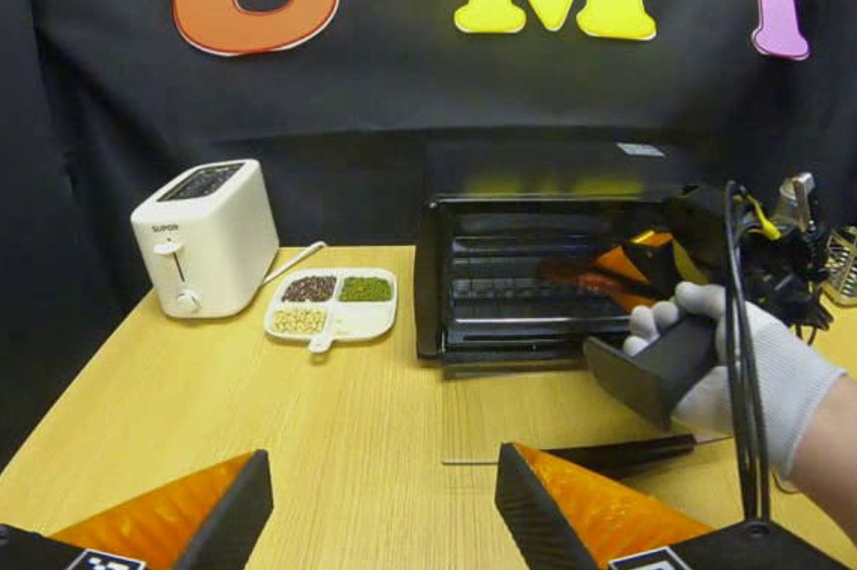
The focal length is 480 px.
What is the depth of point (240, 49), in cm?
65.4
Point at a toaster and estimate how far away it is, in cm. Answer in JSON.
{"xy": [204, 235], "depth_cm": 50.7}
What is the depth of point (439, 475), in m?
0.349
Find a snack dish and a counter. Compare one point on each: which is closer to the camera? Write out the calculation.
Snack dish: at (332, 305), depth: about 55.7 cm
Counter: at (364, 457), depth: about 37.1 cm
Compare the depths: 37.1 < 55.7
Answer: counter
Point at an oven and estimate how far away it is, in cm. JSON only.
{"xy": [554, 284], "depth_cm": 51.2}
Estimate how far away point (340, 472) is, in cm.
35.5
